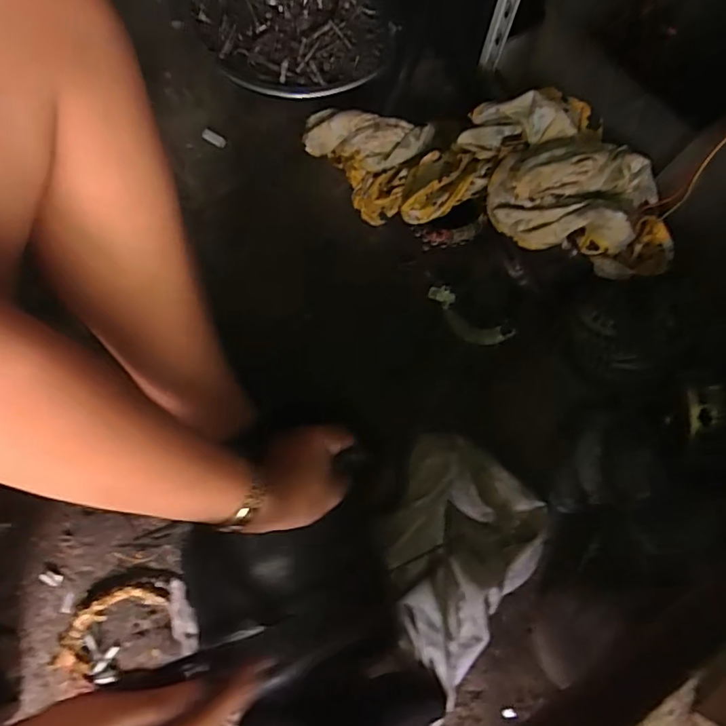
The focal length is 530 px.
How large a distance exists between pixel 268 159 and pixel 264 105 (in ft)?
0.213

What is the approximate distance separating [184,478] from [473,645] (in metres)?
0.401

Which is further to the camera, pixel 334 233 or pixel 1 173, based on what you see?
pixel 334 233

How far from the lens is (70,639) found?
563 millimetres

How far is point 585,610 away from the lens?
519 mm

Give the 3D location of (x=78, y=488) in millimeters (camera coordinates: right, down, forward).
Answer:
(-164, 72, 307)

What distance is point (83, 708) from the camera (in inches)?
11.56

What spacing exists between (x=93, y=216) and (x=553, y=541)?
57.5 centimetres

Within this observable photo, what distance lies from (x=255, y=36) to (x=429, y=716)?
797 millimetres

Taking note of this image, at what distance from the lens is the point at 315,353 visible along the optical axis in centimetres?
70.5

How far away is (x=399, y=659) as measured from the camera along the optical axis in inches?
21.37

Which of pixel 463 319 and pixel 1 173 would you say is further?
pixel 463 319

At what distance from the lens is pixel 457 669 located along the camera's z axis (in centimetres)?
55.8

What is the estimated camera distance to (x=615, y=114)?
21.30 inches

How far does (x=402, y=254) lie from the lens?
690 mm

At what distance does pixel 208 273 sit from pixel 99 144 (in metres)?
0.411

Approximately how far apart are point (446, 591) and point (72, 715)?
1.219ft

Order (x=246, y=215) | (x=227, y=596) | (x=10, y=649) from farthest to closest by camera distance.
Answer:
(x=246, y=215) → (x=10, y=649) → (x=227, y=596)

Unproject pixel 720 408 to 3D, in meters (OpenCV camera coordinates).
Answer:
(0.334, 0.043, 0.498)

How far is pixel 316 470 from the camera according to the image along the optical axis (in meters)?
0.433

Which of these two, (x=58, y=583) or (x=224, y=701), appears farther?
(x=58, y=583)

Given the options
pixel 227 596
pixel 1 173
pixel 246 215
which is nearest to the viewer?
pixel 1 173

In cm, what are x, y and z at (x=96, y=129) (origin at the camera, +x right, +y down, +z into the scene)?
(-15.0, -13.2, 30.1)
